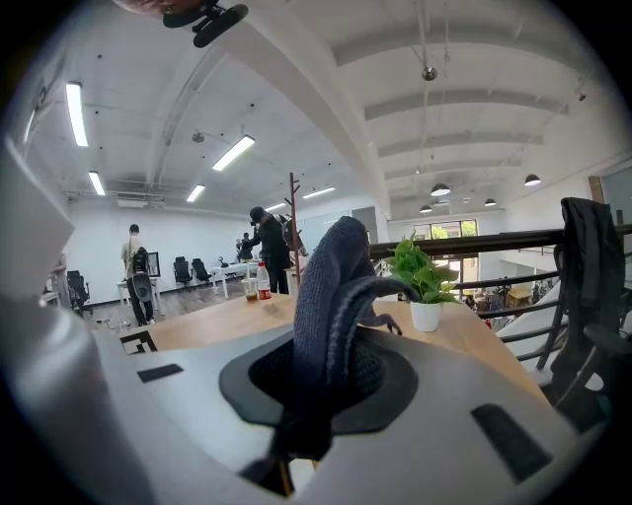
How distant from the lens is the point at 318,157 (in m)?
4.009

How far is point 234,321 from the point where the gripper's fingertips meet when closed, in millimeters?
590

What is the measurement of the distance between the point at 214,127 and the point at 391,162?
4783mm

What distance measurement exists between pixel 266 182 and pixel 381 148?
396.5 cm

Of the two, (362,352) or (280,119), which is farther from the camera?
(280,119)

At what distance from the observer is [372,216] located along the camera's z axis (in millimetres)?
5259

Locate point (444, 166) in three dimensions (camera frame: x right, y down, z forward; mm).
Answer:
(4139, -2780, 3671)

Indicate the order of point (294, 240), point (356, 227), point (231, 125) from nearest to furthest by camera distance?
point (356, 227)
point (294, 240)
point (231, 125)

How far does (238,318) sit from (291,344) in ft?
2.058

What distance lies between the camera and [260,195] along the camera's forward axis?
19.166 feet

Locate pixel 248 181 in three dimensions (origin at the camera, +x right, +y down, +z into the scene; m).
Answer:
(-2.433, -2.372, 4.635)

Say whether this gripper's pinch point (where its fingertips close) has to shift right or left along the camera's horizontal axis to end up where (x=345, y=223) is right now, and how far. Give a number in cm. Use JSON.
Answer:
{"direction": "right", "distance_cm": 2.4}

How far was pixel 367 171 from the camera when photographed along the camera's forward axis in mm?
2231

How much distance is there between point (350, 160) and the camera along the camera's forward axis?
1838mm

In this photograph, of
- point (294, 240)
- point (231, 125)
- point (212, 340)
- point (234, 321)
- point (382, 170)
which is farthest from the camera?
point (382, 170)

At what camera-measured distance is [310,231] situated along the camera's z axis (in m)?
6.176

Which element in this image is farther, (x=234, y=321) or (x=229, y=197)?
(x=229, y=197)

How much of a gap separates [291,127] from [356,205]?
3.462 metres

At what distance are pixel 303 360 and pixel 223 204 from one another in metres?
6.601

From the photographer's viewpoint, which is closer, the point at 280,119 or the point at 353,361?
the point at 353,361

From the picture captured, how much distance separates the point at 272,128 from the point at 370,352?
3869mm

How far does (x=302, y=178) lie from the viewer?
511.8 centimetres

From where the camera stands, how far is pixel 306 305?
0.078 m

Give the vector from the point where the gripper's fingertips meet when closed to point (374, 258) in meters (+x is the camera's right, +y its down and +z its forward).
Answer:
(0.300, -0.009, 0.651)

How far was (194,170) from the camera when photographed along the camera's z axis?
321.3 centimetres

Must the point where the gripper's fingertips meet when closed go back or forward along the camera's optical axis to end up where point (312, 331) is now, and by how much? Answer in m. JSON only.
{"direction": "back", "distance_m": 0.032}

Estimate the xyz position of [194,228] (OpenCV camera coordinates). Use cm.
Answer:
(-442.1, -78.9, 438.6)
